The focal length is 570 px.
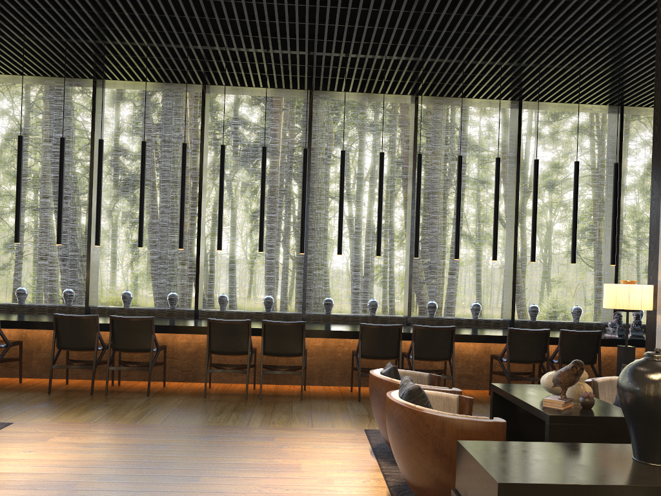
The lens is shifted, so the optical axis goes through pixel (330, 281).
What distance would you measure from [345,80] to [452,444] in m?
5.82

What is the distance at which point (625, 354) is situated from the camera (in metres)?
4.81

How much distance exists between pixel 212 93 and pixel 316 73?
5.03ft

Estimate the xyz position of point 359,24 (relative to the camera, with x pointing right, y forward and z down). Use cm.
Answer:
(31, 611, -275)

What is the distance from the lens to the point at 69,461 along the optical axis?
380 centimetres

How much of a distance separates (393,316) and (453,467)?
5221mm

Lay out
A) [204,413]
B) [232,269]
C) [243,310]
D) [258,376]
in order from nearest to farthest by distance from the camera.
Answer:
[204,413] → [258,376] → [243,310] → [232,269]

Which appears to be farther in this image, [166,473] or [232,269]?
[232,269]

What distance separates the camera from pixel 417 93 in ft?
26.5

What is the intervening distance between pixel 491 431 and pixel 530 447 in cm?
37

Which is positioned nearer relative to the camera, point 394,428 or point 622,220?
point 394,428

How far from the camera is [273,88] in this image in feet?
26.3

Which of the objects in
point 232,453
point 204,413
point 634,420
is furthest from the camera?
point 204,413

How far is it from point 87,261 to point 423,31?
5.28 meters

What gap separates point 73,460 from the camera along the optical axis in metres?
3.83

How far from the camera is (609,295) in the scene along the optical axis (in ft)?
15.8

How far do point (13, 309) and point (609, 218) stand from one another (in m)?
8.63

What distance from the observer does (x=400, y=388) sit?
134 inches

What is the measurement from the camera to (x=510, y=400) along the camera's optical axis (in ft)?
13.0

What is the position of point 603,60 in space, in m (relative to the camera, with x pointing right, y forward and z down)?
(3.21, 6.72, -2.60)

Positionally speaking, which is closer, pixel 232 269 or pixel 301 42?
pixel 301 42

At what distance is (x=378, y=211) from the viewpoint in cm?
691

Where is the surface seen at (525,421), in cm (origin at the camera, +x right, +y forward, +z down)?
(148, 434, 106)
